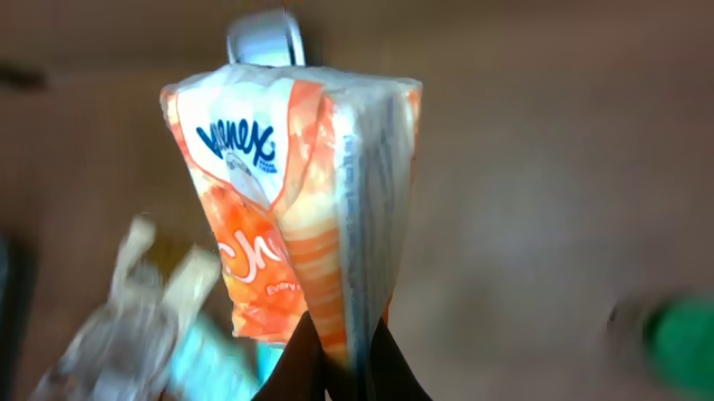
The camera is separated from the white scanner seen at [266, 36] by 42 centimeters.
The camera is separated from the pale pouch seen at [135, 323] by 43 centimeters.
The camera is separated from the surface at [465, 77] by 42 centimeters.
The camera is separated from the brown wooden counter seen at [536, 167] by 37 centimeters.
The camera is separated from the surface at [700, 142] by 33 centimeters.
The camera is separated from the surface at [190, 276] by 44 centimeters.
